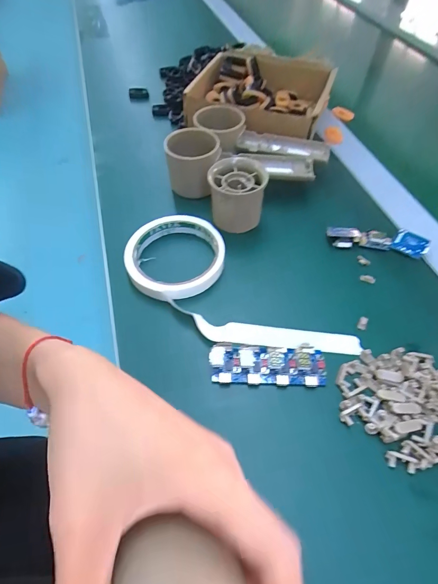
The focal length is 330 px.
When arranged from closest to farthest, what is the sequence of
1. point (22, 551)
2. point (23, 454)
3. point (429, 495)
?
1. point (429, 495)
2. point (22, 551)
3. point (23, 454)

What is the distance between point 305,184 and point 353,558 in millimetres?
316

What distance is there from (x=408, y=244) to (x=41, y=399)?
0.33 meters

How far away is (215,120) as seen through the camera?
39.2 centimetres

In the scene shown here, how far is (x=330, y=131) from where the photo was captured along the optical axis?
465 millimetres

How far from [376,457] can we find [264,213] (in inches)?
9.32

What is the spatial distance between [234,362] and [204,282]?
77 millimetres

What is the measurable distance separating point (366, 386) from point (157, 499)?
0.576ft

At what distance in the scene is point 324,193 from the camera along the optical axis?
0.35 m

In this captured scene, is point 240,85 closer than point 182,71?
Yes

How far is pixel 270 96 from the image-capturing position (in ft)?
1.50

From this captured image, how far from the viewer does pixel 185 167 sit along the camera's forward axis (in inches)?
13.84

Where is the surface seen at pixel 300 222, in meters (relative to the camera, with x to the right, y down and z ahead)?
(0.085, -0.071, 0.343)

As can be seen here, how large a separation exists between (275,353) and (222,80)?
393mm

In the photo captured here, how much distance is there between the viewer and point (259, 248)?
344 mm

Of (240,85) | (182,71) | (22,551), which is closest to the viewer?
(22,551)

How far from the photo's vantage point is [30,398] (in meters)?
0.21

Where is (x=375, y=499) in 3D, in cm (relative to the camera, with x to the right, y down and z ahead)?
(10.1, 13.4, 21.5)

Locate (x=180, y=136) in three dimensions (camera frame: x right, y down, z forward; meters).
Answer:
(-0.042, -0.170, 0.363)

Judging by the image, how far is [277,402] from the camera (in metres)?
0.25

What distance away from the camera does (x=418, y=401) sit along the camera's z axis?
0.24 metres

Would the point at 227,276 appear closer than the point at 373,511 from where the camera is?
No

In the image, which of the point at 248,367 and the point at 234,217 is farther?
the point at 234,217
